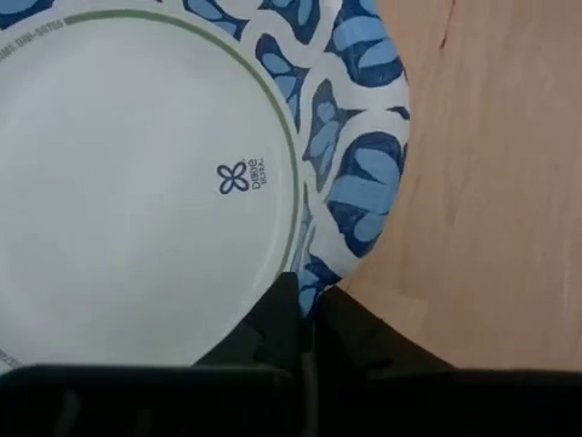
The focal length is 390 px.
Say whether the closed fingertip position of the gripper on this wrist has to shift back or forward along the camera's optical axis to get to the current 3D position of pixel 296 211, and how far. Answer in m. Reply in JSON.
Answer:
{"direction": "forward", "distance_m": 0.024}

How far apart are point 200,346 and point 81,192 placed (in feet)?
0.229

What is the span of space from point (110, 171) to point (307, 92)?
75 mm

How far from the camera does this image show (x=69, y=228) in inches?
5.35

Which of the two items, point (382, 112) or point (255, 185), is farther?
point (255, 185)

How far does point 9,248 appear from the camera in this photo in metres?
0.134

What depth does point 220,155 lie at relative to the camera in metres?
0.138

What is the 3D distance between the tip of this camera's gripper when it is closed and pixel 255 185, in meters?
0.044

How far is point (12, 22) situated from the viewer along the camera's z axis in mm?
132

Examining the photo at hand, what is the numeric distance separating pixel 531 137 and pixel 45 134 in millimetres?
176

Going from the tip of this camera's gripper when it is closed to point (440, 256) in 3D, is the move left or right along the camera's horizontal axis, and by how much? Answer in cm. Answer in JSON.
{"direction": "right", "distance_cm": 4.9}

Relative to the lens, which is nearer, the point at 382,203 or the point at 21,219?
the point at 382,203

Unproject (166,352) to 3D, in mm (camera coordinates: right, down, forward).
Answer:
(-43, 46, 131)

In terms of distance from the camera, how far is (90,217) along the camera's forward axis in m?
0.137

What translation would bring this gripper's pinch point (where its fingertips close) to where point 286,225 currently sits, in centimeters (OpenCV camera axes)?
(-0.4, -1.8, 2.4)

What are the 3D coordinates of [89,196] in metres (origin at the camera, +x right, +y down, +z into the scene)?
(-0.073, -0.008, 0.137)

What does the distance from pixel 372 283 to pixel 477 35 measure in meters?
0.101

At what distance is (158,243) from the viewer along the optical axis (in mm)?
137

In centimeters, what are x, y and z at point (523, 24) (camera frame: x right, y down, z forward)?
(8.7, -7.3, 15.3)

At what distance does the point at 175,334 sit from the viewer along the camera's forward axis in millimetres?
132

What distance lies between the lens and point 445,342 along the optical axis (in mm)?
136

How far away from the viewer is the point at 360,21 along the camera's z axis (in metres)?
0.104

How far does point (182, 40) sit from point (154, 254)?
76mm

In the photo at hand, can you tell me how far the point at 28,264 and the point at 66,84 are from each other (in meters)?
0.066

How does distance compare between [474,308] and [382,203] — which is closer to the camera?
[382,203]
